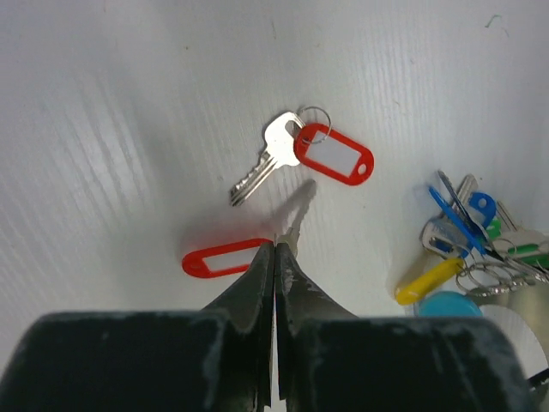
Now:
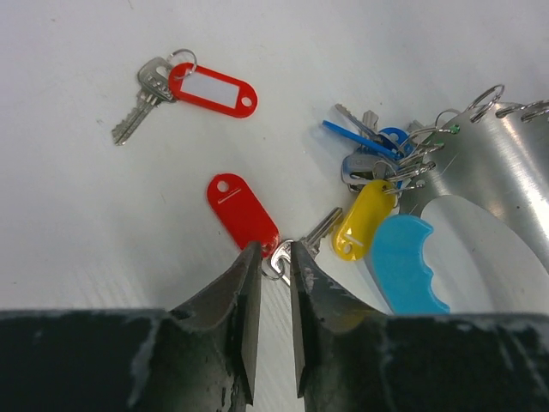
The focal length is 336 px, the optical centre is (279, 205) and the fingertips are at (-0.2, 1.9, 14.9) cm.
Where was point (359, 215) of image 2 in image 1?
[427, 278]
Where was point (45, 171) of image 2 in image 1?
[164, 227]
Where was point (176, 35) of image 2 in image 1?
[312, 82]
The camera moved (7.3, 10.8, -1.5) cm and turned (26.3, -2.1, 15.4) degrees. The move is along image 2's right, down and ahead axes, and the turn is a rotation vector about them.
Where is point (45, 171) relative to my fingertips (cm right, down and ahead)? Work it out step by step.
Same point in image 1: (164, 227)
Lens distortion: small
Without the rotation = (164, 227) rotated by (-26.3, 2.1, -15.4) degrees = (193, 432)
Disparity in y = 432 − 171 = 261 px
Pixels from centre = 432 − 205 = 227 px
Depth = (focal length × move down − pixels from centre × move ahead) / disparity = (336 × 10.8 − 227 × (-1.5)) / 261 = (3628.8 − (-340.5)) / 261 = 3969.3 / 261 = 15.2 cm
Right of the camera ≈ -10.8 cm
Down from the camera ≈ -1.6 cm
Offset = (right, down, depth) − fingertips = (-10.8, -1.6, 15.2) − (-0.2, 1.9, 14.9) = (-10.6, -3.5, 0.3) cm
If I closed now, would that point be between the fingertips? no
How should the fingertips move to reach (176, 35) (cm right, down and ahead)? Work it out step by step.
Same point in image 1: (312, 82)
Lens distortion: small
Without the rotation = (312, 82) rotated by (-26.3, 2.1, -15.4) degrees = (310, 234)
Disparity in y = 234 − 35 = 199 px
Pixels from centre = 234 − 205 = 29 px
Depth = (focal length × move down − pixels from centre × move ahead) / disparity = (336 × 10.8 − 29 × (-1.5)) / 199 = (3628.8 − (-43.5)) / 199 = 3672.3 / 199 = 18.5 cm
Right of the camera = (x − centre x) × depth / focal length = (176 − 279) × 18.5 / 336 = -5.7 cm
Down from the camera = (y − centre y) × depth / focal length = (35 − 205) × 18.5 / 336 = -9.4 cm
Offset = (right, down, depth) − fingertips = (-5.7, -9.4, 18.5) − (-0.2, 1.9, 14.9) = (-5.5, -11.3, 3.6) cm
If I closed now, would that point be between the fingertips? no
